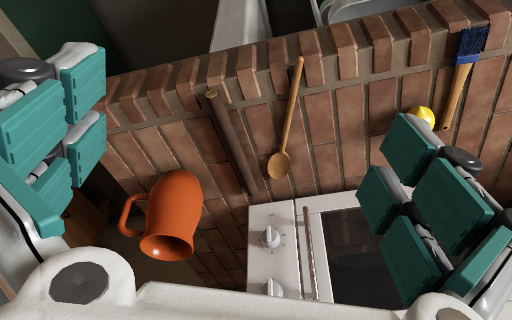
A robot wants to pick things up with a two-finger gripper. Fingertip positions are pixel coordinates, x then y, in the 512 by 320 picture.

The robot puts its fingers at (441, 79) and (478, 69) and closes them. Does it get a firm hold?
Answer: Yes

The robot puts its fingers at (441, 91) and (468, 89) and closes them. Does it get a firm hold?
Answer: Yes

